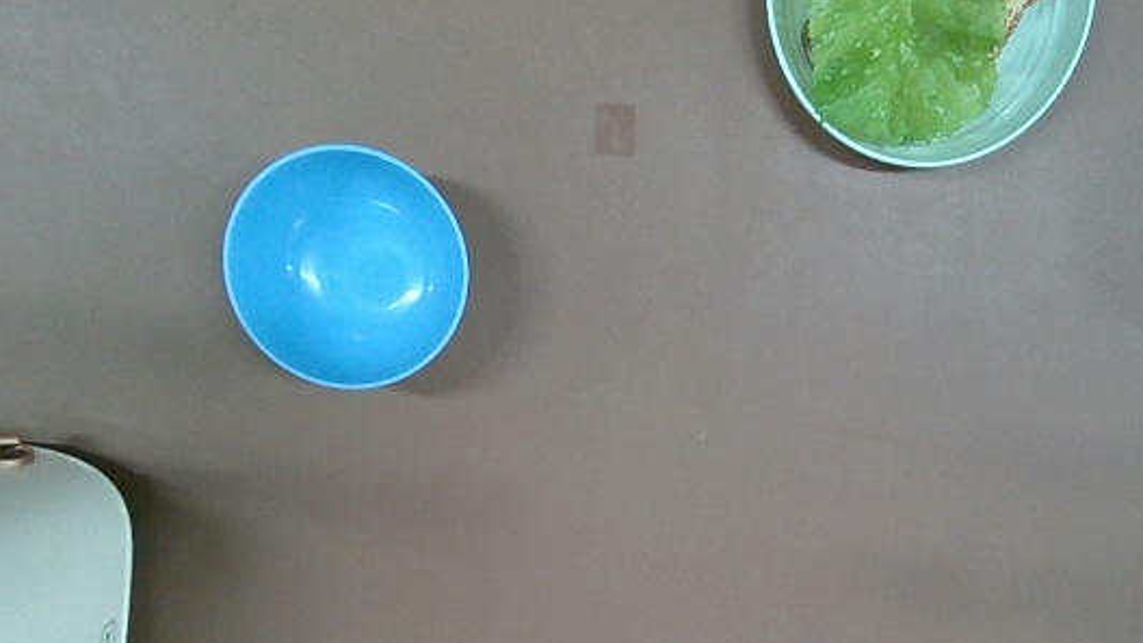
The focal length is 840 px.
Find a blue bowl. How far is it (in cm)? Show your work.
Position in the image: (345, 252)
Edges: (224, 267), (468, 267)
Size in the image = 468 - 224 = 244 px
Physical size ~ 13.6 cm
Distance = focal length * physical size / size in the image = 840 * 13.6 / 244 = 46.8 cm
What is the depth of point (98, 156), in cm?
49.5
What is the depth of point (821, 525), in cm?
58.0
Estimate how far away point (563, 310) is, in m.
0.54
